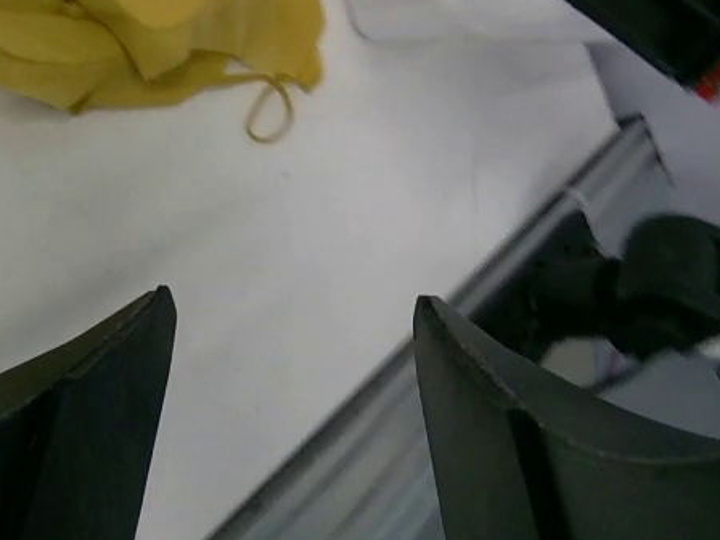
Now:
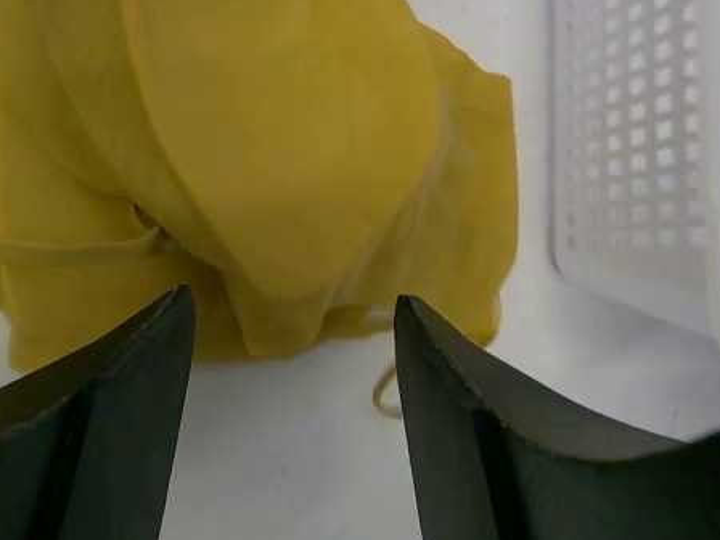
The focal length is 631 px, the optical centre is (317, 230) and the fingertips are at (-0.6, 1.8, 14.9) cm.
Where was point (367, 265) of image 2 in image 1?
[212, 19]
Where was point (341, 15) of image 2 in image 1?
out of view
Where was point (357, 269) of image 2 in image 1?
[205, 20]
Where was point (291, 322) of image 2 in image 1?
[168, 45]
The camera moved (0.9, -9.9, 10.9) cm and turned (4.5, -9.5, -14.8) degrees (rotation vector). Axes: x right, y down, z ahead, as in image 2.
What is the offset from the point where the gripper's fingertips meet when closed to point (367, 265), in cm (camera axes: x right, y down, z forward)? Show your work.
Match in image 1: (212, 19)
Lens distortion: small
Without the rotation = (212, 19) rotated by (-4.5, 9.5, 14.8) degrees = (367, 68)
Parallax in y = 68 - 265 = -197 px
Pixels from centre = 68 - 230 = -162 px
Depth = (focal length * move down - pixels from centre * move ahead) / parallax = (631 * (-9.9) - (-162) * 10.9) / (-197) = (-6246.9 - (-1765.8)) / (-197) = -4481.1 / (-197) = 22.7 cm
Right of the camera = (x - centre x) * depth / focal length = (367 - 317) * 22.7 / 631 = 1.8 cm
Down from the camera = (y - centre y) * depth / focal length = (265 - 230) * 22.7 / 631 = 1.3 cm
Offset = (right, down, depth) - fingertips = (1.8, 1.3, 22.7) - (-0.6, 1.8, 14.9) = (2.4, -0.5, 7.8) cm
Between the fingers? no
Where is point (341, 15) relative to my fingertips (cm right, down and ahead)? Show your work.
Match in image 1: out of view, so can't triangulate
Depth by eye: about 22.3 cm
Right of the camera = (x - centre x) * depth / focal length = (341 - 317) * 22.3 / 631 = 0.8 cm
Down from the camera = (y - centre y) * depth / focal length = (15 - 230) * 22.3 / 631 = -7.6 cm
Offset = (right, down, depth) - fingertips = (0.8, -7.6, 22.3) - (-0.6, 1.8, 14.9) = (1.4, -9.4, 7.4) cm
Between the fingers? no
